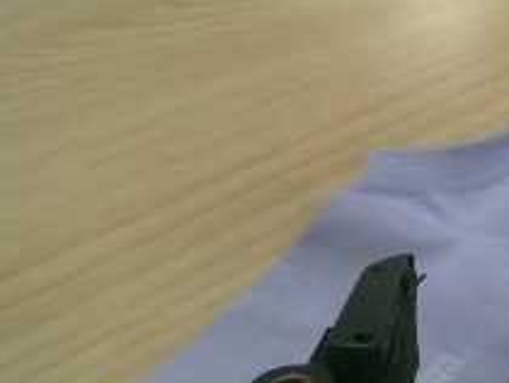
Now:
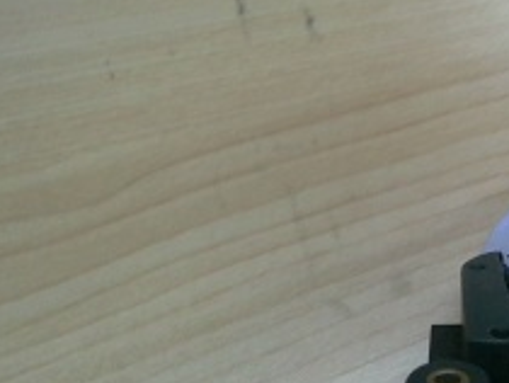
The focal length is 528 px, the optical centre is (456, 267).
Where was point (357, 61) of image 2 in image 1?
[13, 232]
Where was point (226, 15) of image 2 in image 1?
out of view
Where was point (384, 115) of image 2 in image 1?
[35, 283]
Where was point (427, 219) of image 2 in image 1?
out of view
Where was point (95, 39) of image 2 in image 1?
out of view
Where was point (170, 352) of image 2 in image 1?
out of view
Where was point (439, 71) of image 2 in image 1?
[97, 226]
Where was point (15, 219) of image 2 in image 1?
out of view
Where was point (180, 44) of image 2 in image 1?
out of view
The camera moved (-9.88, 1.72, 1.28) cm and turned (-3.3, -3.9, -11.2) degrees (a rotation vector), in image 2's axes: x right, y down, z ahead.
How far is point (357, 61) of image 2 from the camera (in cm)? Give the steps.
In image 1: (13, 232)
Lens distortion: too large to triangulate
Depth ≈ 17.0 cm
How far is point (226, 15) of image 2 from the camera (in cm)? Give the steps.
In image 1: out of view, so can't triangulate
Depth ≈ 17.4 cm
